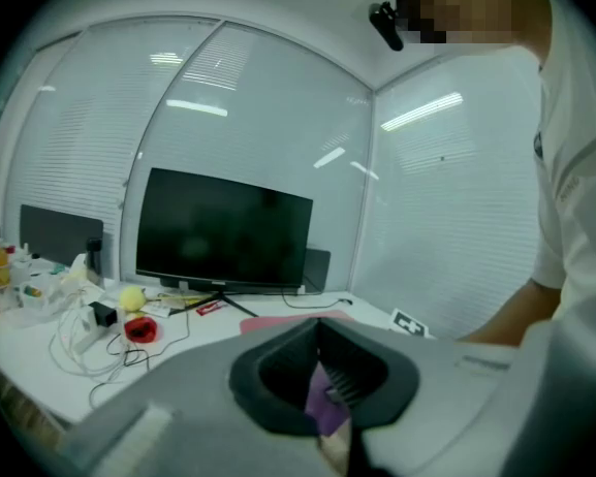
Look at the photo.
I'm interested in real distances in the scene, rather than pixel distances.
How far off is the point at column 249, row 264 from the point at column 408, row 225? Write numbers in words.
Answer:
Eighty centimetres.
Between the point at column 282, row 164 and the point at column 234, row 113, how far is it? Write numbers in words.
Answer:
Thirty-seven centimetres.
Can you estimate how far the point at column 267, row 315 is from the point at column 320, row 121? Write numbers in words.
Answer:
One hundred nine centimetres.
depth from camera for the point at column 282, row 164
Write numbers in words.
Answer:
Seventy-seven centimetres.
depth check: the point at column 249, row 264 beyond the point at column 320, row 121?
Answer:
Nope.
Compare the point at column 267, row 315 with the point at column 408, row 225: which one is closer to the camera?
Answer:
The point at column 267, row 315.
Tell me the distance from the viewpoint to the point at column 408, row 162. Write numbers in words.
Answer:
Seventy-three centimetres.
